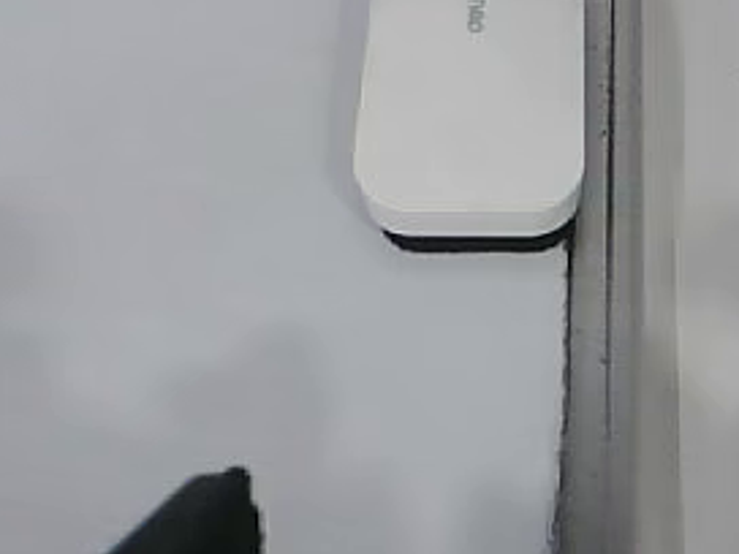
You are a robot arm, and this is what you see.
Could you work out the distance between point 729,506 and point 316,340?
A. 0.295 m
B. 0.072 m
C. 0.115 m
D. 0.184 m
C

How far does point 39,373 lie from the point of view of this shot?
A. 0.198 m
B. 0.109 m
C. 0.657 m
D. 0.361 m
D

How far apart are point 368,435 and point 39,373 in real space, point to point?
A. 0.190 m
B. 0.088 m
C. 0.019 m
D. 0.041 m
B

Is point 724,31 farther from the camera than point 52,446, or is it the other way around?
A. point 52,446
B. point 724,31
B

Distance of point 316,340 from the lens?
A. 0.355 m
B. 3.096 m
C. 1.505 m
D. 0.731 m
A

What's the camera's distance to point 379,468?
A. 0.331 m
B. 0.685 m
A

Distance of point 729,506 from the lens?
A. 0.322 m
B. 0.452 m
A

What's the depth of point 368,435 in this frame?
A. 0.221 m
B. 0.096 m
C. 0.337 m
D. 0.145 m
C

